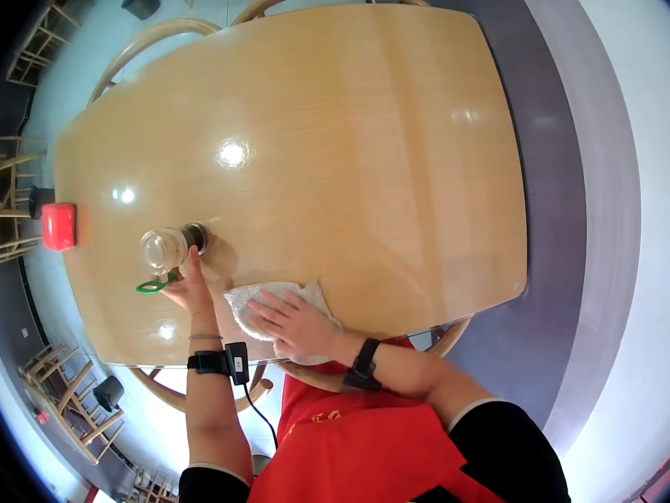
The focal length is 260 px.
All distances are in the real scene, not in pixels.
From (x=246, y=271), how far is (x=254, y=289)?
37mm

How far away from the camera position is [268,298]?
17.18 inches

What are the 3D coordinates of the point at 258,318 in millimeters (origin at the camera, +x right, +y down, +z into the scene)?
(-139, 121, 440)

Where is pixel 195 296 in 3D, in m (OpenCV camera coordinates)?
(-0.223, 0.073, 0.361)

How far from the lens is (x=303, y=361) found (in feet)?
1.49

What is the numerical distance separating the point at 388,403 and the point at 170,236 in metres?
0.43

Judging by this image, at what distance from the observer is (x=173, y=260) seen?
0.31 m

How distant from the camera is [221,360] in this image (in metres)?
0.35

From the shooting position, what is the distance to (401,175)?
1088mm

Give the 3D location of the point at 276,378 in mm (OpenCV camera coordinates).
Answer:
(-260, 545, 992)

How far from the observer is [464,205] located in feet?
2.44

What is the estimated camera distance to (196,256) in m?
0.35

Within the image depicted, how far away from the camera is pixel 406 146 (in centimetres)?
99.5

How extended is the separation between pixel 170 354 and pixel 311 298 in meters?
0.41

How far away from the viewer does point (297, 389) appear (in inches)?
22.82
